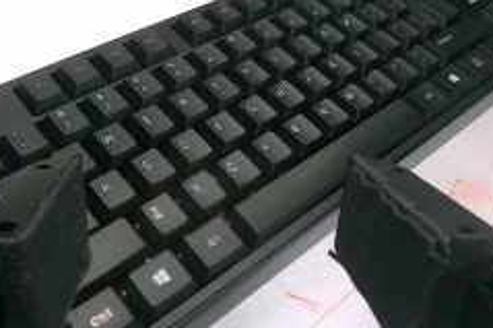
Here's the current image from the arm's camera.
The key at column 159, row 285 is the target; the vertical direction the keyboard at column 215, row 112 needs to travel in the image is down.
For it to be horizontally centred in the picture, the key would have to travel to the right.
